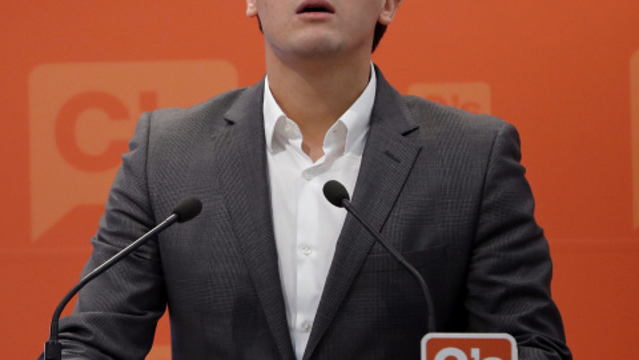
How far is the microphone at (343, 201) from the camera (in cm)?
398.7
